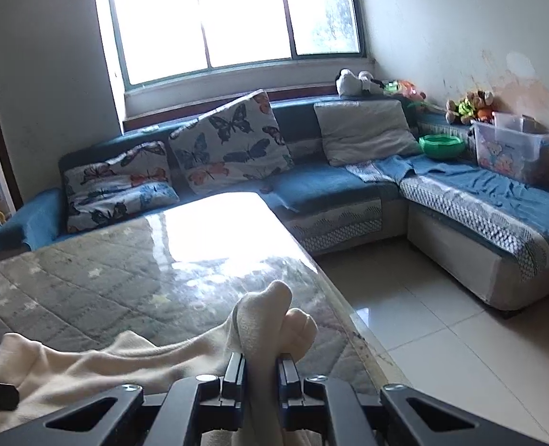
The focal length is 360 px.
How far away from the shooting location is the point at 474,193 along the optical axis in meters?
1.334

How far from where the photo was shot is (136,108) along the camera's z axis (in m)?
2.518

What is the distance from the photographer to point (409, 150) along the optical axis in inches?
77.82

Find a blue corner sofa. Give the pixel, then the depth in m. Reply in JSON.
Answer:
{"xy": [336, 185], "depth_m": 1.650}

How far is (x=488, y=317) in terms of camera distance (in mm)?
1170

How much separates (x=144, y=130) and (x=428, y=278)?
176.7 centimetres

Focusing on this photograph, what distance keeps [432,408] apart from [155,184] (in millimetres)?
1877

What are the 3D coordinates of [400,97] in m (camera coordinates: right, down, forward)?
(0.863, -0.894, 2.241)

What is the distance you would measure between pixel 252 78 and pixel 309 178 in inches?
52.82

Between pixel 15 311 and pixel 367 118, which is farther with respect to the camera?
pixel 367 118

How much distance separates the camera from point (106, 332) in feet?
0.982

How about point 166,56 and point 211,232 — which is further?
point 166,56

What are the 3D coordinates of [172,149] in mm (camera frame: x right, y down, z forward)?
(-572, -431, 1929)

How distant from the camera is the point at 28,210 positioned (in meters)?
1.441

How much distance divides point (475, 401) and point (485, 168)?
1.239 m

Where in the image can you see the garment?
[78,376]

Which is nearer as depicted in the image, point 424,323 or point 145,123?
point 424,323

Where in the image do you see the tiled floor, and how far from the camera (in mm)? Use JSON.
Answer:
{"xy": [451, 338], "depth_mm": 1114}

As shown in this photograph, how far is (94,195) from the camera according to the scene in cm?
171.5

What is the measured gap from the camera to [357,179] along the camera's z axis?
1682mm
